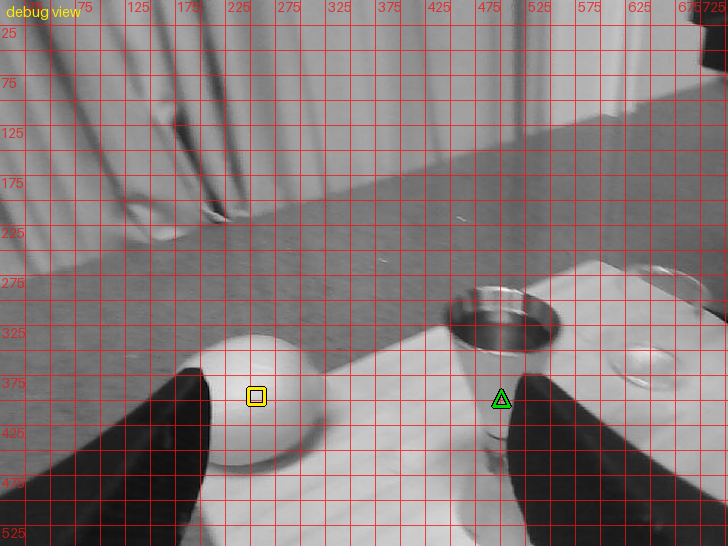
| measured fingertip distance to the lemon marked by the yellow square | 18.4 cm |
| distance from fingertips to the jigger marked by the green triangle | 13.0 cm |
